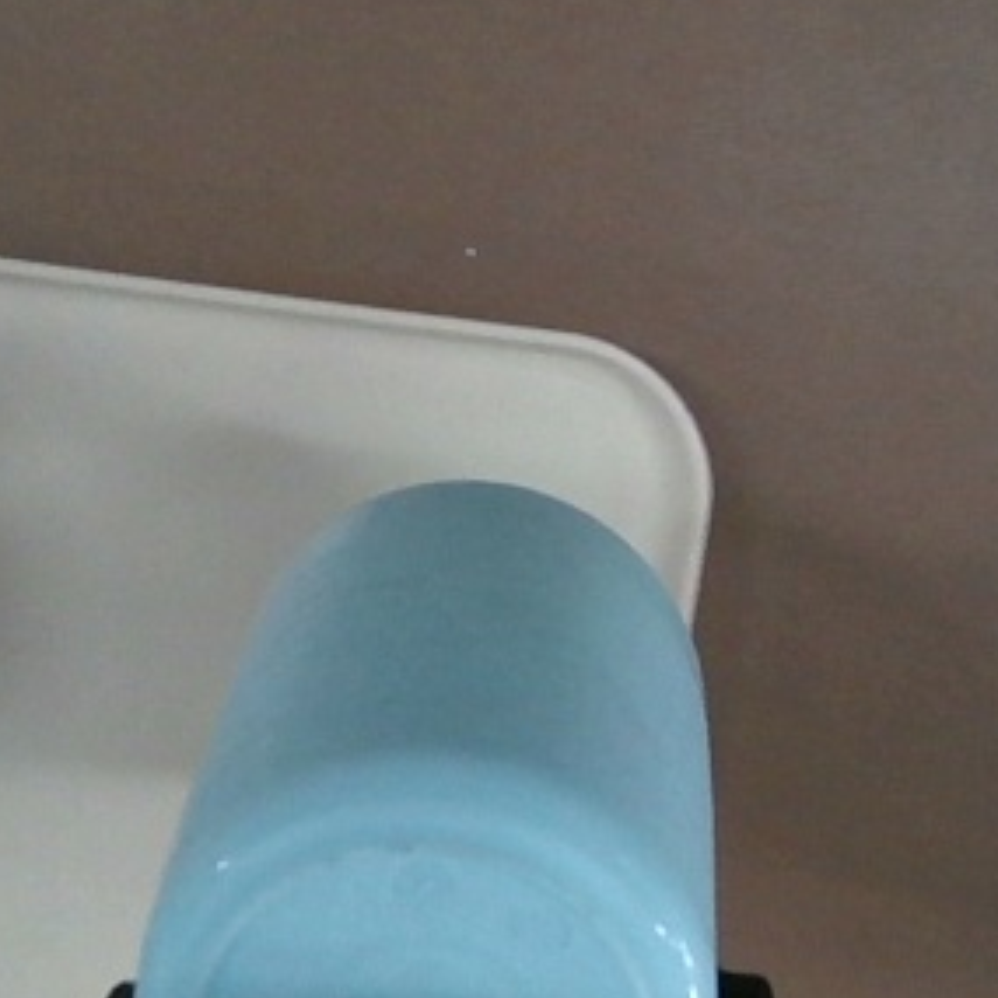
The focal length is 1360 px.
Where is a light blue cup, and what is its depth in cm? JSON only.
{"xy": [428, 975], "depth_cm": 12.4}
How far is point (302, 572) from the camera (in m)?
0.19
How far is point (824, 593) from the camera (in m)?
0.30
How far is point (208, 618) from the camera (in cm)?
30.1
